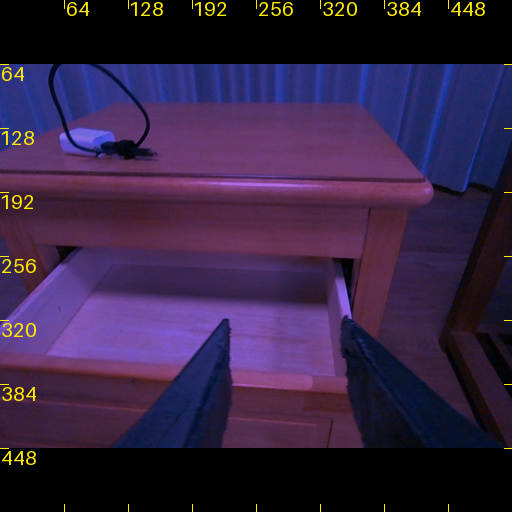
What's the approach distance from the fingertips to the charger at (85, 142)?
323 mm
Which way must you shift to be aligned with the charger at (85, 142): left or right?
left
